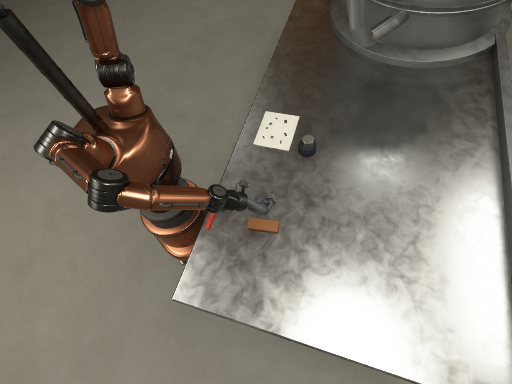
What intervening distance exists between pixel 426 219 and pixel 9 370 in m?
2.61

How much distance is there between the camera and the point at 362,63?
1565 millimetres

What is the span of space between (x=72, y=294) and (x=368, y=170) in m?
2.14

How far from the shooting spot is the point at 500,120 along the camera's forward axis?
1261 millimetres

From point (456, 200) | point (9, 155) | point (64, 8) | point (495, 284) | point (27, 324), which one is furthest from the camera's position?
point (64, 8)

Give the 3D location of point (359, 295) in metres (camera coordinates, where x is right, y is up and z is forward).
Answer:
(0.371, -0.371, 1.009)

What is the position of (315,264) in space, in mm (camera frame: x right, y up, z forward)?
(227, -277, 1077)

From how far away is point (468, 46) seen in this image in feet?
4.81

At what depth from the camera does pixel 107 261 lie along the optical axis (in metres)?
2.12

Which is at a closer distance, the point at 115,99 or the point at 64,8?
the point at 115,99

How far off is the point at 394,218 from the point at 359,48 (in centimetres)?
102.0

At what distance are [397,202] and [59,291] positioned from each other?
229.8cm

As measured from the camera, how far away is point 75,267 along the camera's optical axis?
6.959 ft

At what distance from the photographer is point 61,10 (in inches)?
156.38

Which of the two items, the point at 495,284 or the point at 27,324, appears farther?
the point at 27,324

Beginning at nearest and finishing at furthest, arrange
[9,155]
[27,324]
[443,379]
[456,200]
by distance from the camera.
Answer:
1. [443,379]
2. [456,200]
3. [27,324]
4. [9,155]

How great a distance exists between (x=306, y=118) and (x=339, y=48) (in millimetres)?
566

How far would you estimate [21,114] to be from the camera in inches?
118.64

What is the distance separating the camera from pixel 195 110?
9.061ft

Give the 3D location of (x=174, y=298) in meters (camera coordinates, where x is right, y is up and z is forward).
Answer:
(-0.311, -0.406, 1.074)

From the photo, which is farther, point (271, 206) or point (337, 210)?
point (337, 210)

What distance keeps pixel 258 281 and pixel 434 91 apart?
1272mm

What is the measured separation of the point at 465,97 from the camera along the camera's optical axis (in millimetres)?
1377
